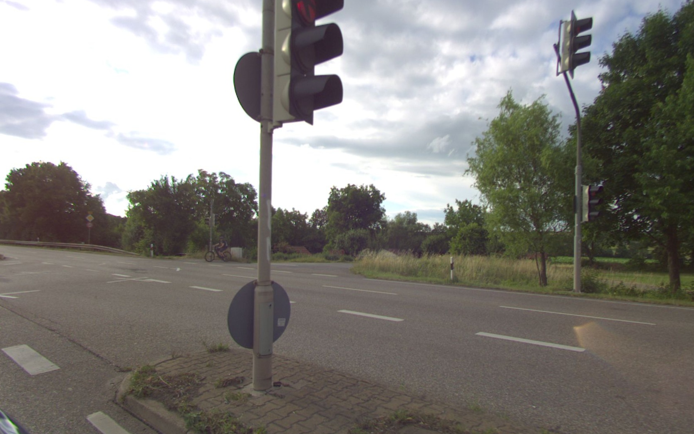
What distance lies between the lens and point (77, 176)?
66118 mm

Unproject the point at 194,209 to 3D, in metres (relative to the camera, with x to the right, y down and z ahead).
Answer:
(-13.58, -0.64, 36.98)

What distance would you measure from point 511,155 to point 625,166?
14.7 ft

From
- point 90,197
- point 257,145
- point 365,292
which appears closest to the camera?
point 257,145

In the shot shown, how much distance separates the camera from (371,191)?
70.9 metres

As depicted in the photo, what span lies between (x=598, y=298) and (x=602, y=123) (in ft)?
33.2

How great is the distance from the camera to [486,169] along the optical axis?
68.0 ft

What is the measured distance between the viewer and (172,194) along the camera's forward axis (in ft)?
122

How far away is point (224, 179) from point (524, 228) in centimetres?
4750

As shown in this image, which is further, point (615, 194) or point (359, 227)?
point (359, 227)

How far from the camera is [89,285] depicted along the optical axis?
12462 millimetres

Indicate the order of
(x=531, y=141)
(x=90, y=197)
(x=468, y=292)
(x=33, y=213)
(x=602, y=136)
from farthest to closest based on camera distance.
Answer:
(x=90, y=197) > (x=33, y=213) > (x=602, y=136) > (x=531, y=141) > (x=468, y=292)

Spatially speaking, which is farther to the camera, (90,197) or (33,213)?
(90,197)

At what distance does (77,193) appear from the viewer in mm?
60557

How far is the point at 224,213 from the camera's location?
56367 millimetres

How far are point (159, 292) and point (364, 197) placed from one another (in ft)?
194

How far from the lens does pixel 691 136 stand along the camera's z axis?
1433 cm

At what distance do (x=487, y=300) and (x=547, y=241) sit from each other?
9.62 m

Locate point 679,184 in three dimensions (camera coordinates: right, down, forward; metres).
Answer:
(11.64, -1.08, 14.61)

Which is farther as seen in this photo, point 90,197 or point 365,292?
point 90,197

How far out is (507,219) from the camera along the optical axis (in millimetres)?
18000

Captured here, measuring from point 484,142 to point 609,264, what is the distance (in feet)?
183

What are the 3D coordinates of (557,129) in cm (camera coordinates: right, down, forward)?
(905, -365, 1798)
